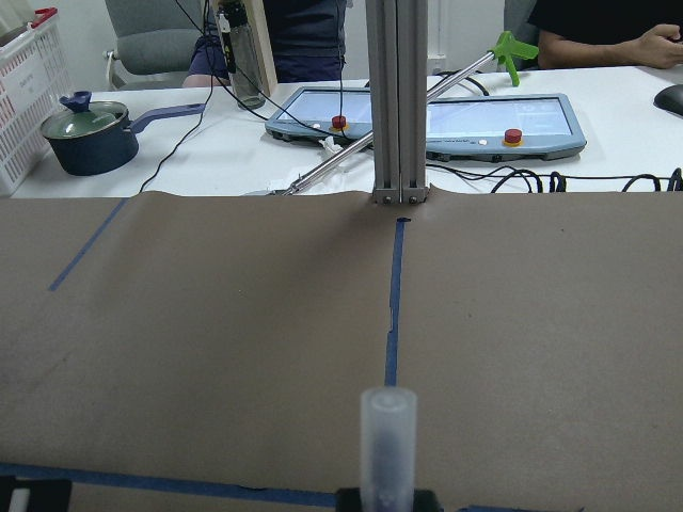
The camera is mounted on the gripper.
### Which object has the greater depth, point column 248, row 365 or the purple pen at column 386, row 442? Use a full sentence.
Of point column 248, row 365 and the purple pen at column 386, row 442, the one sitting further away is point column 248, row 365.

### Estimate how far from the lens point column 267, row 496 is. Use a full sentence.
The image puts point column 267, row 496 at a depth of 14.4 in.

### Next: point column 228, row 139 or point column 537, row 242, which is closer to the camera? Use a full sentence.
Depth-wise, of point column 228, row 139 and point column 537, row 242, the nearer is point column 537, row 242.

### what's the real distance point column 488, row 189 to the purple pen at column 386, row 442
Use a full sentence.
distance from point column 488, row 189 to the purple pen at column 386, row 442 is roughly 29.4 in

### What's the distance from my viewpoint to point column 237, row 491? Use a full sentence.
Measured from the camera, point column 237, row 491 is 14.6 in away.

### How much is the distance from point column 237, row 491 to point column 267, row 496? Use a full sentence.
A string stretched from point column 237, row 491 to point column 267, row 496 would measure 0.9 in.

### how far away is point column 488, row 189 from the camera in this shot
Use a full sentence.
Along the camera's viewing axis, point column 488, row 189 is 32.6 in out.

